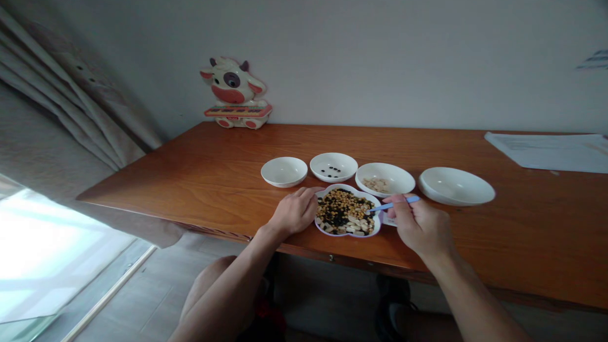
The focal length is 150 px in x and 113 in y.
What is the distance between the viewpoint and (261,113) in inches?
22.96

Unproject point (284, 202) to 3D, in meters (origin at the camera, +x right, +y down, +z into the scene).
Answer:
(-0.042, 0.088, 0.319)

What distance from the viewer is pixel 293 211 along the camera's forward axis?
0.945ft

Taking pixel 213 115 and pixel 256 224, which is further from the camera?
pixel 213 115

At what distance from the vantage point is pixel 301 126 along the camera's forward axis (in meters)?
0.680

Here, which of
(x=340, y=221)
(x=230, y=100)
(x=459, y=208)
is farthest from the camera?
(x=230, y=100)

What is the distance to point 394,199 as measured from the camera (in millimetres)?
265

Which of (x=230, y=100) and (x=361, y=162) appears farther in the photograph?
(x=230, y=100)

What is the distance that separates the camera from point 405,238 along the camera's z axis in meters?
0.237

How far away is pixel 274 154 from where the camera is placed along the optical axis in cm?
52.3

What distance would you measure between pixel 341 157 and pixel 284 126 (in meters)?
0.395

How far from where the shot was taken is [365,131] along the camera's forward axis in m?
0.620

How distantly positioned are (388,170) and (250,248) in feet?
1.198

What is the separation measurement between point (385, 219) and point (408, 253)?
80 mm

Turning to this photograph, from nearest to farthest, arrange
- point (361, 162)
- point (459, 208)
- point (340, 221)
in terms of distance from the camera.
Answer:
point (340, 221) < point (459, 208) < point (361, 162)

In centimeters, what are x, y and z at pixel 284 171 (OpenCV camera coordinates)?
(-5.4, 0.2, 41.3)

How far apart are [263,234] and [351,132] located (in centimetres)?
55.3

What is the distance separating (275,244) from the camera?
0.269m

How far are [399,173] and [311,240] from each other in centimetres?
27.6

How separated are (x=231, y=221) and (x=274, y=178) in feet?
0.551

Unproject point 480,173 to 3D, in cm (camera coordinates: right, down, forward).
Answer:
(45.1, 0.7, 41.6)

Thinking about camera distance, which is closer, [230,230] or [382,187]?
[230,230]

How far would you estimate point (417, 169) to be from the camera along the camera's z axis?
427 mm
